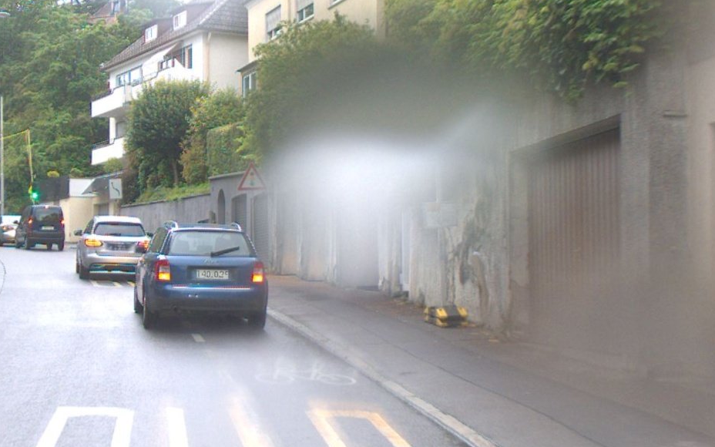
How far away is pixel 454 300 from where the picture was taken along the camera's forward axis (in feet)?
61.2

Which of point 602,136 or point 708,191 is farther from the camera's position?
point 602,136

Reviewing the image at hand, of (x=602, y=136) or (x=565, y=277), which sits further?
(x=565, y=277)

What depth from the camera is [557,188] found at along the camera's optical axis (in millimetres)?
15240

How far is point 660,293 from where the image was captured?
1195 cm

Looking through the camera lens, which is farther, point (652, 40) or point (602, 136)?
point (602, 136)

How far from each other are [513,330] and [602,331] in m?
2.17

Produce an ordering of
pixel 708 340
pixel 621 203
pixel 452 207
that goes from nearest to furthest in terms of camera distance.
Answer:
pixel 708 340
pixel 621 203
pixel 452 207

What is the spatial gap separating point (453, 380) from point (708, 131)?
128 inches

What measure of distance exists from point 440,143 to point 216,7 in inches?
2015

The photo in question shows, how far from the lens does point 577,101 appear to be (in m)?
13.7

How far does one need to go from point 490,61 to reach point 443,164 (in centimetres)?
274

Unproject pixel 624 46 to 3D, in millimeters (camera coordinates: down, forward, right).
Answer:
(-1612, 12130, 2543)

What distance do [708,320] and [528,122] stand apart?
14.0 feet

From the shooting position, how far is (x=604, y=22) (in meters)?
12.0

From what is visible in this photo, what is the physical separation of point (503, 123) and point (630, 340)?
4720 mm

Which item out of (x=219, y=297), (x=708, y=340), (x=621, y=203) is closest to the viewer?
(x=708, y=340)

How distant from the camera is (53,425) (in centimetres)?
909

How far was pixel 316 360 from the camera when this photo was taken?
45.8 ft

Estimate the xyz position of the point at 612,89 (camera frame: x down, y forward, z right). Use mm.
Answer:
(-1308, 12910, 2590)

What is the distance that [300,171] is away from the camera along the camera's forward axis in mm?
27118

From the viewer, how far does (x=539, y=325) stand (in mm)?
15789

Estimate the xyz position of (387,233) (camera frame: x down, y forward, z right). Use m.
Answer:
(0.17, 22.70, 0.52)
